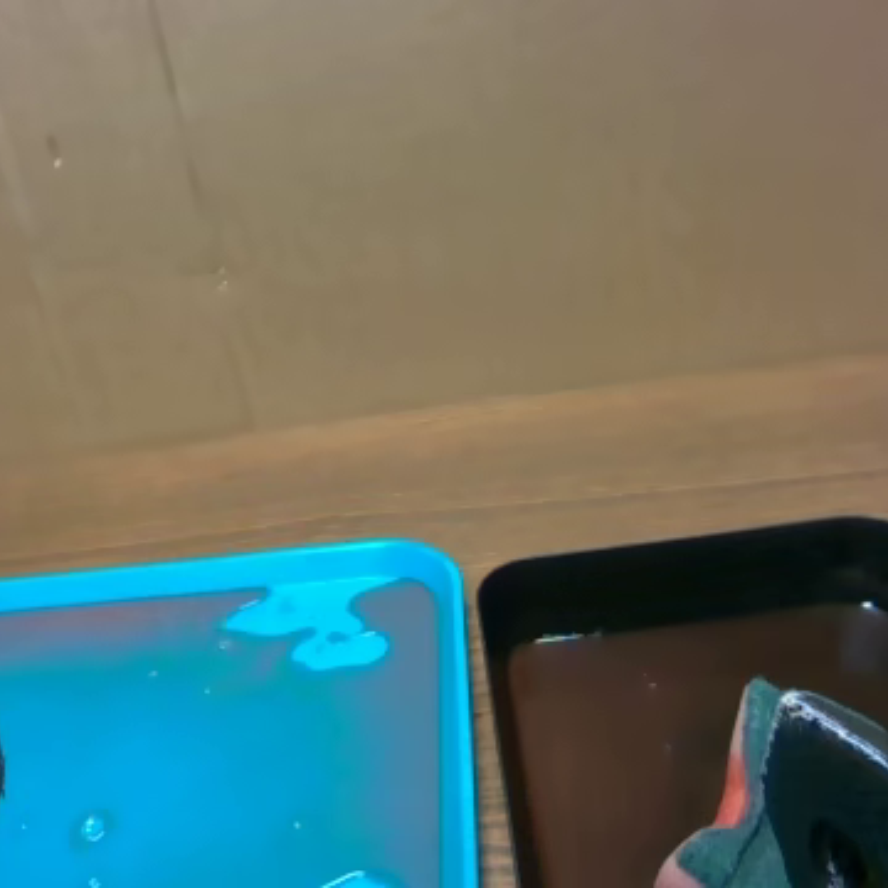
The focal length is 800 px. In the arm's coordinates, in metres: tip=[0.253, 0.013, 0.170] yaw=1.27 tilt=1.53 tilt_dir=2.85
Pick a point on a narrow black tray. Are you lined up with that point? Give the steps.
Narrow black tray: at (585, 600)
Going straight down, the gripper lands: below the image
Offset right in the image ≈ 0.065 m
Offset up in the image ≈ 0.223 m
Image right, in the arm's axes = (cos(yaw), sin(yaw)) = (cos(1.27), sin(1.27)) = (0.296, 0.955)
Image up, in the arm's axes = (-sin(yaw), cos(yaw)) = (-0.955, 0.296)
Move = offset right × image right + offset up × image up = 0.065 × (0.296, 0.955) + 0.223 × (-0.955, 0.296) = (-0.194, 0.128) m
New position = tip + move = (0.253, 0.013) + (-0.194, 0.128) = (0.059, 0.141) m
Length of the move = √((-0.194)² + 0.128²) = 0.232 m
Lined up (within 0.02 m)? 0.232 ≥ 0.02, so no
